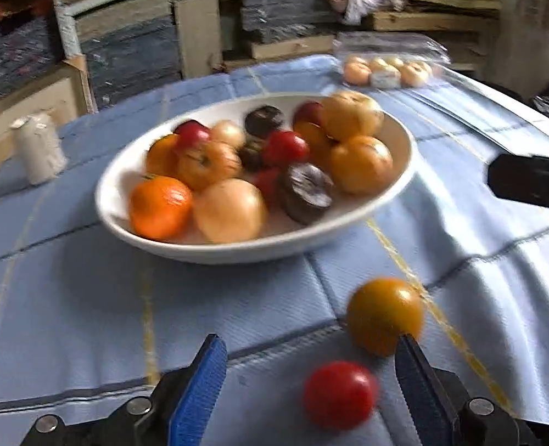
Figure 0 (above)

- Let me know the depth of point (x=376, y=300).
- It's 0.140 metres away.
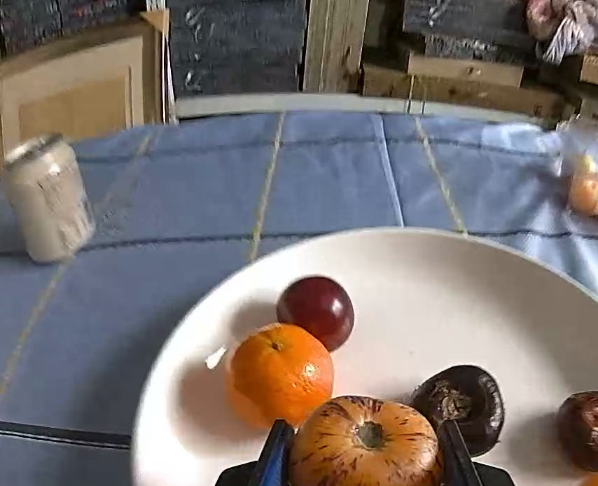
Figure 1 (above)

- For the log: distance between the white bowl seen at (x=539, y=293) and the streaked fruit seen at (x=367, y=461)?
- I get 0.189 metres.
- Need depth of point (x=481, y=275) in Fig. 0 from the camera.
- Estimated at 0.176 metres.
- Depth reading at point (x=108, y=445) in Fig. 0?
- Its depth is about 0.058 metres.
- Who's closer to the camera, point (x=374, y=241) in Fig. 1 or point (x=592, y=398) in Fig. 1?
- Point (x=592, y=398) in Fig. 1, it seems.
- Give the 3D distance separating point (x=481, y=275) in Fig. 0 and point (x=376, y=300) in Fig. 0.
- About 0.089 metres.
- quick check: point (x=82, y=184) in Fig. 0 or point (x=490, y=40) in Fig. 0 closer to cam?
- That would be point (x=82, y=184) in Fig. 0.
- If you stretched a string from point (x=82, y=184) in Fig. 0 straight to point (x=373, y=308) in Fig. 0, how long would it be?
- Approximately 0.349 metres.
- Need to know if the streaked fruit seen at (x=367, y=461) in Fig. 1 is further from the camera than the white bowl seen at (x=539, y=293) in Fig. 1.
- no
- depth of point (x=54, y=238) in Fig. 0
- Roughly 0.273 metres from the viewpoint.
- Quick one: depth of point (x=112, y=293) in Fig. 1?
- 0.280 metres or so.
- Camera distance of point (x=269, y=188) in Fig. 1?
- Point (x=269, y=188) in Fig. 1 sits about 0.380 metres away.
